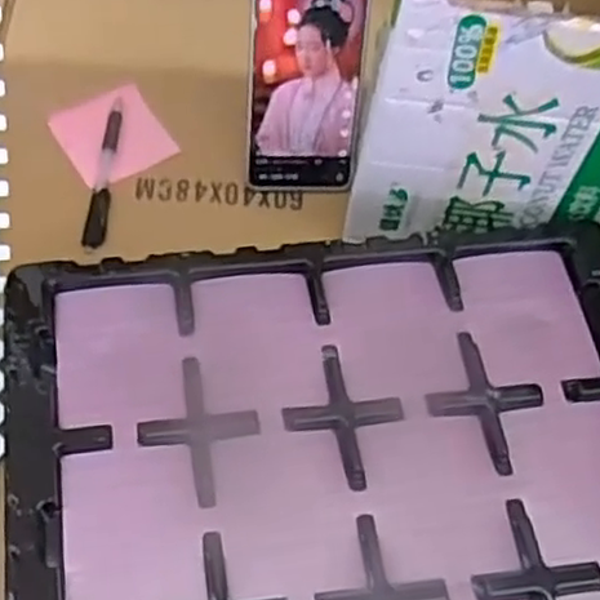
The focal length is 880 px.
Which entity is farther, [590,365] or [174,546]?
[590,365]

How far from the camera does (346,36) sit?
1.986 ft

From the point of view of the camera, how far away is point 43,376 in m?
0.495

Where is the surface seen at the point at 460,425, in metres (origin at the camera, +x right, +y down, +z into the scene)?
(0.089, 0.071, 0.504)

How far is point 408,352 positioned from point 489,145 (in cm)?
13.4

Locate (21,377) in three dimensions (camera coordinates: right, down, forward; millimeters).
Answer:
(-159, 44, 491)

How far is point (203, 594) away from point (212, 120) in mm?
375

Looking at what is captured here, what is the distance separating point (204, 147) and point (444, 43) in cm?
23.6

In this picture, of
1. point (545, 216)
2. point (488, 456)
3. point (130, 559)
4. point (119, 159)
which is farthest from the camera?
point (119, 159)

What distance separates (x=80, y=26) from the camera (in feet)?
2.786

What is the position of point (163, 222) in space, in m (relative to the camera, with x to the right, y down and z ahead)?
(-0.099, -0.056, 0.636)

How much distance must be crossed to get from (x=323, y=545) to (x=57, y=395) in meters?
0.170

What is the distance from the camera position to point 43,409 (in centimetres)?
48.3

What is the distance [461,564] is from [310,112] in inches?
12.80

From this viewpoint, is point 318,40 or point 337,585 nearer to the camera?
point 337,585

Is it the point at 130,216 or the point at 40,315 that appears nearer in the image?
the point at 40,315

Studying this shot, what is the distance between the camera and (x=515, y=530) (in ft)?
1.557

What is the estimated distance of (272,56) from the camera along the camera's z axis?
606 mm

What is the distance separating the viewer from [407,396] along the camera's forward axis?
0.510 m

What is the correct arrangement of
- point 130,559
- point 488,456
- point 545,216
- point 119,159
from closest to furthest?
point 130,559, point 488,456, point 545,216, point 119,159

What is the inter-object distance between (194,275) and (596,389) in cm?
24.3

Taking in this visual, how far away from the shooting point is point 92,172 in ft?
2.118

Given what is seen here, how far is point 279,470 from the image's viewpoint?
0.481m
